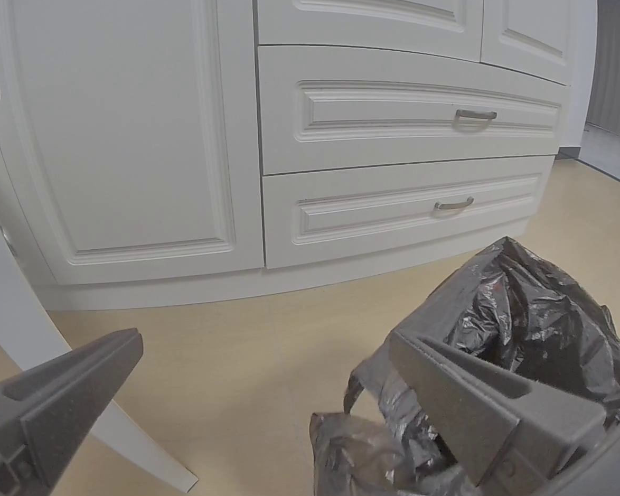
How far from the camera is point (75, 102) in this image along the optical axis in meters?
0.238

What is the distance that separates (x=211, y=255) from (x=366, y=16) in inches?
17.23

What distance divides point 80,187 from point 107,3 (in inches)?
10.17

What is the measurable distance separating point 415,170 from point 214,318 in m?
0.455

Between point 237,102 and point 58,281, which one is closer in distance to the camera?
point 237,102

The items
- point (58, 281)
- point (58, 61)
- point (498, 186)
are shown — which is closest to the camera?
point (58, 61)

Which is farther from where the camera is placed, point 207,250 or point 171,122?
point 207,250

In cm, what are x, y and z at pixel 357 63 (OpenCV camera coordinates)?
(7.5, -25.0, 32.7)

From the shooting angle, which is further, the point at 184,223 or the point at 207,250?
the point at 207,250

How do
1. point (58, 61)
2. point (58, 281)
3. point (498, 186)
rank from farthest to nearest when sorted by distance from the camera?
point (498, 186) → point (58, 281) → point (58, 61)

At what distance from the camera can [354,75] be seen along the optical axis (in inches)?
13.23

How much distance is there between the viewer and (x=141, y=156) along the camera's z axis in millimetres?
312

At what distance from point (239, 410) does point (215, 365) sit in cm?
8.6

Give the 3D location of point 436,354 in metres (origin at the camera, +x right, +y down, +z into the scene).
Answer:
(0.039, 0.034, 0.082)

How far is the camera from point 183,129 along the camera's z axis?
0.311 m

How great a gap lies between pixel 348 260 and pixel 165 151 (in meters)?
0.390

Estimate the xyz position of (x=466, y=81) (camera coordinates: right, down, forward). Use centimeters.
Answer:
(28.2, -27.2, 39.2)

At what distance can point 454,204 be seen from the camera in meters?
0.540

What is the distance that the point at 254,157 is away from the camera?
366 mm

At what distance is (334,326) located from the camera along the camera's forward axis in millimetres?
505

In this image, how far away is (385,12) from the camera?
29.5 centimetres

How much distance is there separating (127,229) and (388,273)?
1.747 ft

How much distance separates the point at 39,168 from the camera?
0.265 metres
